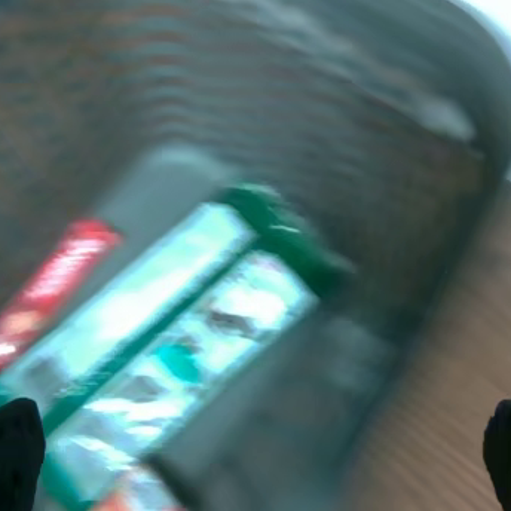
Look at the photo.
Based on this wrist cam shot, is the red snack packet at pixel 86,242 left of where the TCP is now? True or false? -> true
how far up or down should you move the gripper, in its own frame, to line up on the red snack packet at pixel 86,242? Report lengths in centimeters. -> 11.4 down
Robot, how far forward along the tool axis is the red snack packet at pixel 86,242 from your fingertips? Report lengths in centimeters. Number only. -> 33.5
